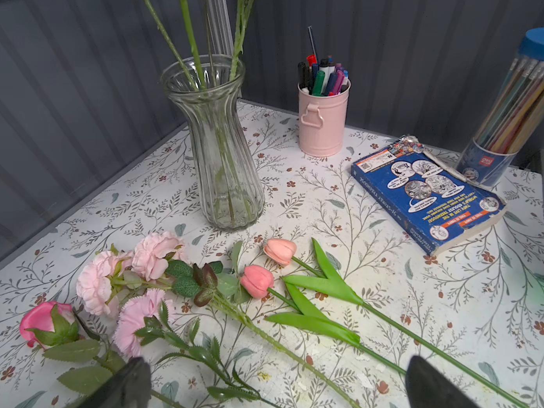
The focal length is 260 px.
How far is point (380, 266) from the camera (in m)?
0.367
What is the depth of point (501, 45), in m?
0.428
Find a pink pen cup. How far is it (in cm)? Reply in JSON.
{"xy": [320, 110], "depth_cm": 45.5}
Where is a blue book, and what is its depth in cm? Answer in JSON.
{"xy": [443, 208], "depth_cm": 38.8}
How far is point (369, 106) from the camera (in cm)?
60.0
